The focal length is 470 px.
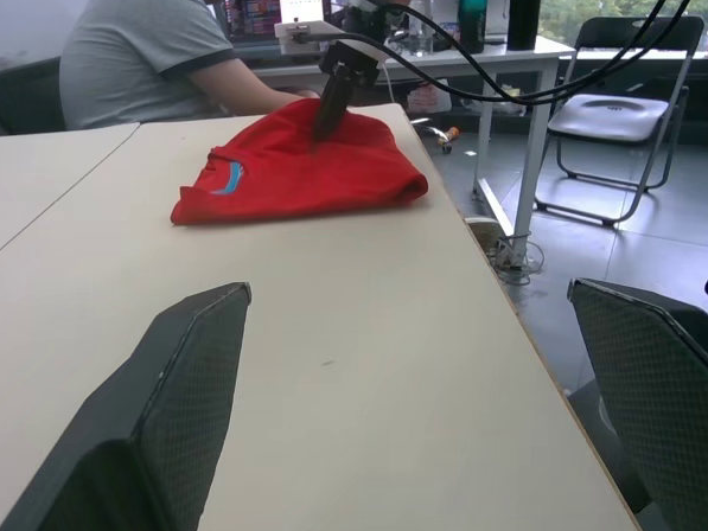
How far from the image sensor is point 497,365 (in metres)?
0.246

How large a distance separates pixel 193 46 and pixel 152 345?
957 millimetres

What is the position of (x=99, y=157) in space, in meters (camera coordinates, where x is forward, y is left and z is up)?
(0.610, 0.336, 0.143)

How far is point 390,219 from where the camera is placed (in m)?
0.396

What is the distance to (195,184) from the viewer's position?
449 millimetres

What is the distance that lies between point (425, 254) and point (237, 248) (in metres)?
0.145

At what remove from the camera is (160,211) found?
438mm

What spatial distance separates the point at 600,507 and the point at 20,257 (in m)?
0.428

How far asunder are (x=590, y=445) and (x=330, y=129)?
386 millimetres

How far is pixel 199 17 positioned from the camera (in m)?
0.884

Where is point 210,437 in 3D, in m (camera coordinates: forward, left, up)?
(0.077, 0.024, -0.028)

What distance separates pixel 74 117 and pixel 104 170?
1.548 feet

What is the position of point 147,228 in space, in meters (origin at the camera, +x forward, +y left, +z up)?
(0.409, 0.181, 0.033)

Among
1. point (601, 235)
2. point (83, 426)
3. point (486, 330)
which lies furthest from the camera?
point (601, 235)

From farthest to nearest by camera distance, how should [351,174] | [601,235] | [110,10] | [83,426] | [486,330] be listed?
[601,235], [110,10], [351,174], [486,330], [83,426]

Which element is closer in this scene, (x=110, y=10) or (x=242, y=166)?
(x=242, y=166)

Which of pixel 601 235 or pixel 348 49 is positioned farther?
pixel 601 235

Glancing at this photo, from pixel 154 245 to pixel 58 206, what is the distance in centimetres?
16.5

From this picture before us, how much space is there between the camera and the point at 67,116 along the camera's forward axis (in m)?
0.924

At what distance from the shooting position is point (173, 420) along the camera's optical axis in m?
0.064

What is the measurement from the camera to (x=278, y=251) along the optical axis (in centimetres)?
36.0

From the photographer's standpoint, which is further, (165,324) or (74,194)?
(74,194)

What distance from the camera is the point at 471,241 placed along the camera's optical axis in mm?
363
